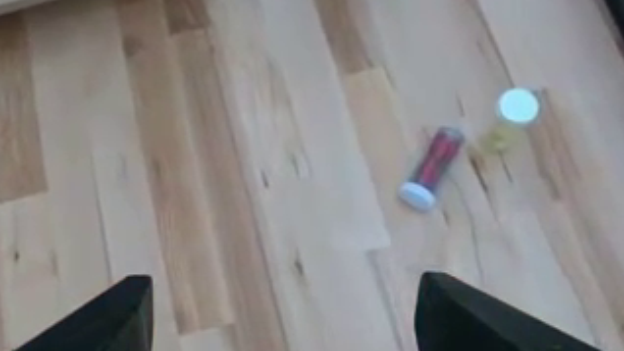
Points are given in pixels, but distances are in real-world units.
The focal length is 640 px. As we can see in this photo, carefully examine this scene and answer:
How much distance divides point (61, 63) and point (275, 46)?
0.20m

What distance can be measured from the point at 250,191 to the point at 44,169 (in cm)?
18.1

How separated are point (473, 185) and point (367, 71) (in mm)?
128

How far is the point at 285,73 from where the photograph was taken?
546 mm

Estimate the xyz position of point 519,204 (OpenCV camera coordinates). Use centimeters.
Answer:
(15.5, 2.3, 50.4)

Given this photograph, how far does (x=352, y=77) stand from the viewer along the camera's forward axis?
0.54 meters

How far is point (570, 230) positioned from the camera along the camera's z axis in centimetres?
49.7

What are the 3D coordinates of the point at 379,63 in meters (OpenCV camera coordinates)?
(0.055, -0.094, 0.547)

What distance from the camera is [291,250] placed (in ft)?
1.62

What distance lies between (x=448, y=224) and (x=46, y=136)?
0.34 meters

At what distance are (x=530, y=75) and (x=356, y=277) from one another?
0.22m

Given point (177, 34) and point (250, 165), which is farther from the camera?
point (177, 34)

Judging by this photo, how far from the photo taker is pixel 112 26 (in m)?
0.57

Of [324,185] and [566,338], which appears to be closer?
[566,338]

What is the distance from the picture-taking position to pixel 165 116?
1.753 feet

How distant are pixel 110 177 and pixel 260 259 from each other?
146mm

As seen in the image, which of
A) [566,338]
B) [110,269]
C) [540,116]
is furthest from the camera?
[540,116]

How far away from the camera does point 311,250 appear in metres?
0.49

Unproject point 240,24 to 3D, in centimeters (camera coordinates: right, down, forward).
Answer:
(-6.5, -13.4, 56.3)

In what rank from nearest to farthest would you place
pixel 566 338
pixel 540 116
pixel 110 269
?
1. pixel 566 338
2. pixel 110 269
3. pixel 540 116

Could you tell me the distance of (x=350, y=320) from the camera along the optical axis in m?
0.47

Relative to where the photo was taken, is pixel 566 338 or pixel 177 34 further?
pixel 177 34

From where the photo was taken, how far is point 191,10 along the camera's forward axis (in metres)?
0.57
